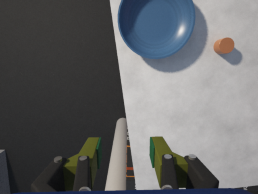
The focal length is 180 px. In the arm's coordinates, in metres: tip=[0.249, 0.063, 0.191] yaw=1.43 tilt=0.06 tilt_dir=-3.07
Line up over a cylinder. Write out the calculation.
Cylinder: at (223, 45)
Going straight down, the gripper lands at: (126, 96)
Offset right in the image ≈ 0.175 m
Offset up in the image ≈ 0.095 m
Image right, in the arm's axes = (cos(yaw), sin(yaw)) = (cos(1.43), sin(1.43)) = (0.140, 0.990)
Image up, in the arm's axes = (-sin(yaw), cos(yaw)) = (-0.990, 0.140)
Move = offset right * image right + offset up * image up = 0.175 * (0.140, 0.990) + 0.095 * (-0.990, 0.140) = (-0.070, 0.187) m
Target = tip + move = (0.249, 0.063) + (-0.070, 0.187) = (0.179, 0.250) m
Length of the move = sqrt((-0.070)^2 + 0.187^2) = 0.200 m
Lined up before moving (within 0.02 m)? 0.200 >= 0.02, so no
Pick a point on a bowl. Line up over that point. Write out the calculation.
Bowl: at (156, 25)
Going straight down, the gripper lands at: (126, 96)
Offset right in the image ≈ 0.056 m
Offset up in the image ≈ 0.132 m
Image right, in the arm's axes = (cos(yaw), sin(yaw)) = (cos(1.43), sin(1.43)) = (0.140, 0.990)
Image up, in the arm's axes = (-sin(yaw), cos(yaw)) = (-0.990, 0.140)
Move = offset right * image right + offset up * image up = 0.056 * (0.140, 0.990) + 0.132 * (-0.990, 0.140) = (-0.123, 0.074) m
Target = tip + move = (0.249, 0.063) + (-0.123, 0.074) = (0.126, 0.137) m
Length of the move = sqrt((-0.123)^2 + 0.074^2) = 0.144 m
Lined up before moving (within 0.02 m)? 0.144 >= 0.02, so no
